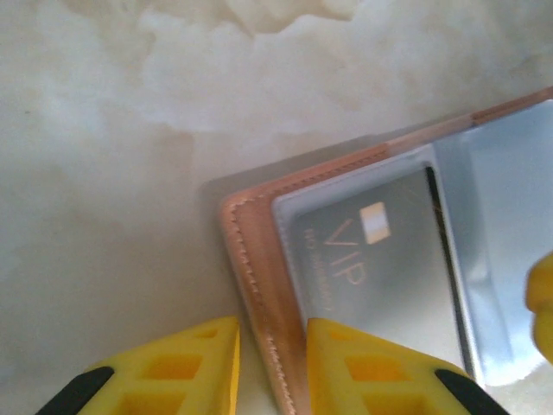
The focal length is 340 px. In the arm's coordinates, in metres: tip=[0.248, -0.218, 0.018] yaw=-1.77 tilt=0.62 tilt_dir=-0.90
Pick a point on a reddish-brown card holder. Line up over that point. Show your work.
Reddish-brown card holder: at (259, 285)
Spot straight below the gripper: (272, 333)
Gap right in the picture ≈ -0.004 m
Gap up in the picture ≈ 0.014 m
Picture right, in the arm's axes = (cos(yaw), sin(yaw)) = (cos(-1.77), sin(-1.77)) = (-0.198, -0.980)
Picture up, in the arm's axes = (-sin(yaw), cos(yaw)) = (0.980, -0.198)
Move = gap right × picture right + gap up × picture up = -0.004 × (-0.198, -0.980) + 0.014 × (0.980, -0.198) = (0.015, 0.001) m
Goal = tip + move = (0.248, -0.218) + (0.015, 0.001) = (0.263, -0.217) m
Length of the move = √(0.015² + 0.001²) = 0.015 m
Lined up to begin with (within 0.02 m)? 0.015 < 0.02, so yes
